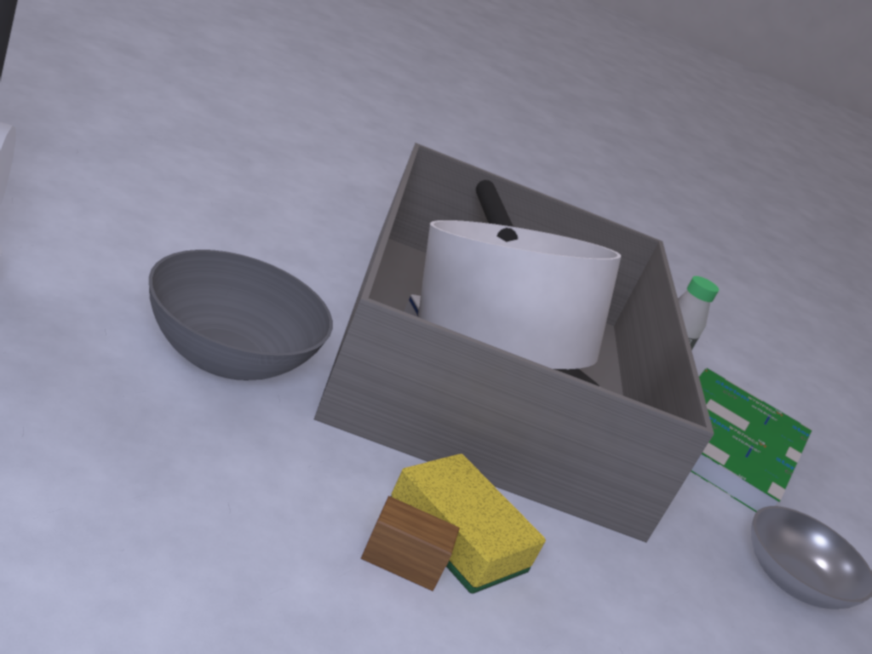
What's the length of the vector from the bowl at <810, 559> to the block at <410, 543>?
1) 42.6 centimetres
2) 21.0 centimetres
1) 42.6 centimetres
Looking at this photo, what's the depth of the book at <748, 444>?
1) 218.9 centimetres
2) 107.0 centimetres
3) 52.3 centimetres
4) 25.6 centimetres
2) 107.0 centimetres
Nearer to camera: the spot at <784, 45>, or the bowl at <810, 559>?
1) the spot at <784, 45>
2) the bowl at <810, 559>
2) the bowl at <810, 559>
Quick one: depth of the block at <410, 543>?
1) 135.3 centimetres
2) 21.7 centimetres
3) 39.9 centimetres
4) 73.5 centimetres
4) 73.5 centimetres
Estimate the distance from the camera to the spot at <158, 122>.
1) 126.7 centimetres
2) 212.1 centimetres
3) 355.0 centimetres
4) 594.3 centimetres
1) 126.7 centimetres
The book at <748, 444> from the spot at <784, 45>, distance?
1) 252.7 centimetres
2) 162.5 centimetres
1) 252.7 centimetres
